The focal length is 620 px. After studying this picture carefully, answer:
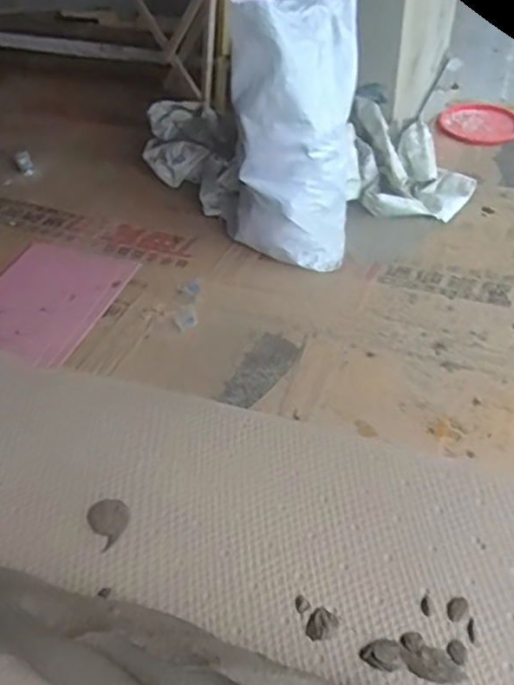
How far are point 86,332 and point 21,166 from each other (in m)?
0.99

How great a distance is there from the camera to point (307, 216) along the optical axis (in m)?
1.80

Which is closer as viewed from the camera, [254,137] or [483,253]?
[254,137]

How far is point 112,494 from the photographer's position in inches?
34.27

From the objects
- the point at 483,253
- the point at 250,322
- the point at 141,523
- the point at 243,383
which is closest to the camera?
the point at 141,523

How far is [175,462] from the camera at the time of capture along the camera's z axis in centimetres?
89.6

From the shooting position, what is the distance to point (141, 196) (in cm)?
227.2

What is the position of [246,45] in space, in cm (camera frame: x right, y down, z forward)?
(-2.6, -73.8, 157.6)

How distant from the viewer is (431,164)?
2.14 m

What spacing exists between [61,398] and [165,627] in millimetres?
479

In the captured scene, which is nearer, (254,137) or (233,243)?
(254,137)

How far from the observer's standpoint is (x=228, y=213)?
6.794 ft

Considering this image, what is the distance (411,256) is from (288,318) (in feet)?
1.58

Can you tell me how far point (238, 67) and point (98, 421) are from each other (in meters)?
1.09

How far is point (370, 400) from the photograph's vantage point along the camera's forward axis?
1498 millimetres

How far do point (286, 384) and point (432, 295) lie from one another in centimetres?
54.8

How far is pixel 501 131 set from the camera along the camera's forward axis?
8.356ft

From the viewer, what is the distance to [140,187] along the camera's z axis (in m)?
2.29

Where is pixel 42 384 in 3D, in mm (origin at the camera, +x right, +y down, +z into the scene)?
(-371, 72, 1079)

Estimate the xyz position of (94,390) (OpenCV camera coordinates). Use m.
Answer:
(-0.266, 0.080, 1.023)

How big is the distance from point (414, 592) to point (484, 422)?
2.525 feet

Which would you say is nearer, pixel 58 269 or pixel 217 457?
pixel 217 457

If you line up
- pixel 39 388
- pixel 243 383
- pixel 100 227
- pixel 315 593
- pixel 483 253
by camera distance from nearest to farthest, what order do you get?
pixel 315 593
pixel 39 388
pixel 243 383
pixel 483 253
pixel 100 227
